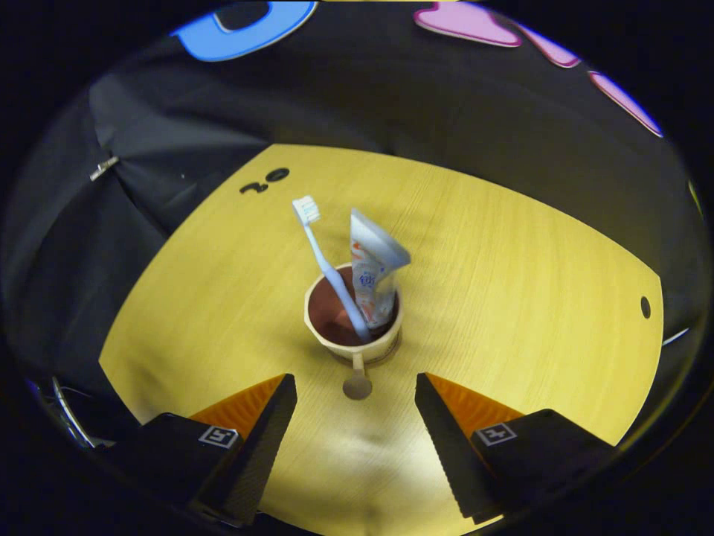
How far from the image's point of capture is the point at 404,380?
0.759 ft

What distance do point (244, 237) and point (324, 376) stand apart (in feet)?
0.937

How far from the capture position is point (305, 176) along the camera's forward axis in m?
0.453

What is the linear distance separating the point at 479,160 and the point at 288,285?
1.311ft

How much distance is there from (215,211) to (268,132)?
27.0 centimetres

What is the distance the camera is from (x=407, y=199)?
384 mm

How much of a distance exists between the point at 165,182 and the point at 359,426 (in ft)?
2.753

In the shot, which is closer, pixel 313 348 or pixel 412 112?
pixel 313 348

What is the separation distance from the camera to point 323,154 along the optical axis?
1.631 ft

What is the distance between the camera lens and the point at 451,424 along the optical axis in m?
0.078

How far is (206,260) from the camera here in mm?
355

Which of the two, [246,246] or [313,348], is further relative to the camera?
[246,246]

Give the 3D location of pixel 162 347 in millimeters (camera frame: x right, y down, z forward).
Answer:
(-314, 143, 270)

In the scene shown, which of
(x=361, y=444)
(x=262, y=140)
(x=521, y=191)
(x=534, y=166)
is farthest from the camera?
(x=262, y=140)

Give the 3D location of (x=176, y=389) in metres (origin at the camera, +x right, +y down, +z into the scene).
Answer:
(-0.266, 0.201, 0.232)

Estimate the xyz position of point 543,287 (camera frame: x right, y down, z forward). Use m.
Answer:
(0.267, 0.030, 0.265)

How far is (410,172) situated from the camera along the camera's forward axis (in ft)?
1.399

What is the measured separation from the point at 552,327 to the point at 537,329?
0.028 meters

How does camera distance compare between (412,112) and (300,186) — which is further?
(300,186)

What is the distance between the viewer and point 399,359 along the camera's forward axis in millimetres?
245

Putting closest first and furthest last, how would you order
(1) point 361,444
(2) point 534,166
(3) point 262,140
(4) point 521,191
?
(1) point 361,444, (2) point 534,166, (4) point 521,191, (3) point 262,140

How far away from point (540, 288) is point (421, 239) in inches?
7.75

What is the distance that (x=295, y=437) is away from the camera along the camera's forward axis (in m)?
0.201
